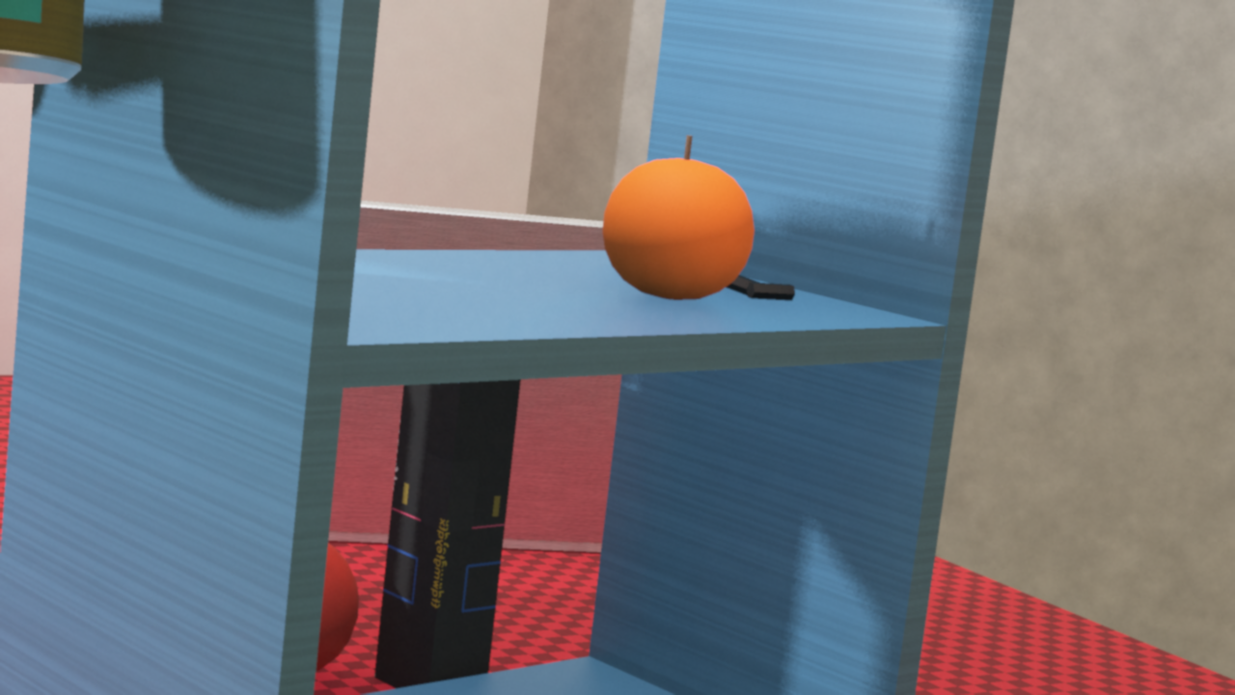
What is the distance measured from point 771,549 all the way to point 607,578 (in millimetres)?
115

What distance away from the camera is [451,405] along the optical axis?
1027 millimetres

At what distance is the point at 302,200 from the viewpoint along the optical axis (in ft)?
2.326

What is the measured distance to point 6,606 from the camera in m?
0.865

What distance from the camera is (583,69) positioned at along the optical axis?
3577mm

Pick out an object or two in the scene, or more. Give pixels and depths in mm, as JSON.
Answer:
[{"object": "box", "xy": [446, 531], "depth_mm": 1033}]

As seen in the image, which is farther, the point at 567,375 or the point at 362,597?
the point at 362,597

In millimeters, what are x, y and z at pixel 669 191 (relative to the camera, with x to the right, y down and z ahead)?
(21, -63, 886)

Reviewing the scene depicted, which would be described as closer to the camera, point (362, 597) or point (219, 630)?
point (219, 630)

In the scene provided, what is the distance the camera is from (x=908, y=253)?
948mm

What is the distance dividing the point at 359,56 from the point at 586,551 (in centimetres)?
70.0

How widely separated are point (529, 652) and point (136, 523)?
1.290ft

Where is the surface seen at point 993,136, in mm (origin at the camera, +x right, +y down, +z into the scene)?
(160, -90, 929)

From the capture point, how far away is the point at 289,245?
0.715 metres

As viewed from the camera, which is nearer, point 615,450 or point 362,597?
point 615,450

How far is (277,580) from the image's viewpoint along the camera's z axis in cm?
72.5

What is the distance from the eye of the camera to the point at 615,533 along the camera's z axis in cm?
109.0

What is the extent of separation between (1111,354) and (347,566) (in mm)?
2622
